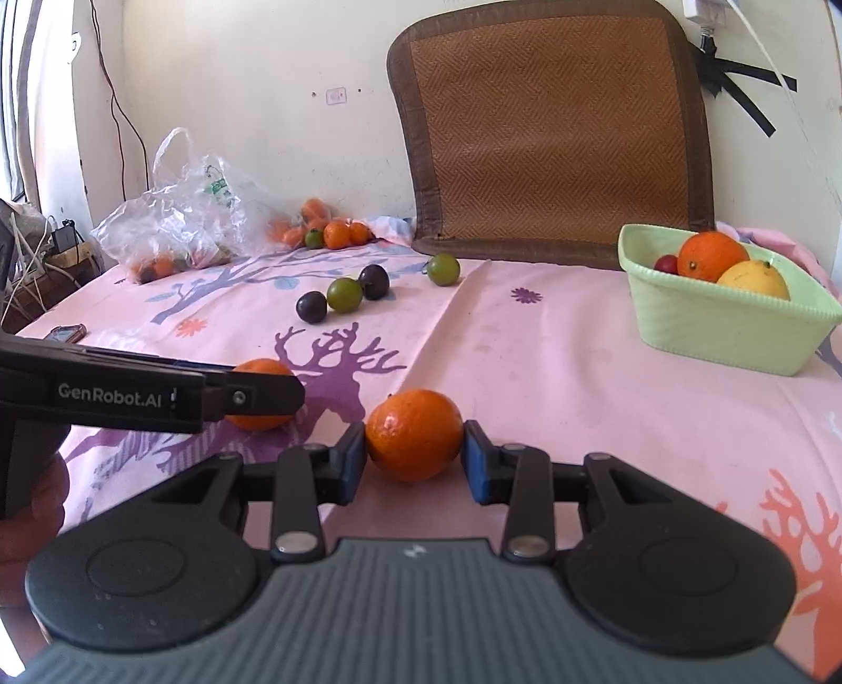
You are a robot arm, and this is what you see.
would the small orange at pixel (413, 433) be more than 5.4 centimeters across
No
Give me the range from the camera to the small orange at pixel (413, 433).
Roughly 121 millimeters
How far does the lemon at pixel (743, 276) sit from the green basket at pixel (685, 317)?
Roughly 61 millimeters
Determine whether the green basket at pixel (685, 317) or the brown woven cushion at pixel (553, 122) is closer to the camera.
The green basket
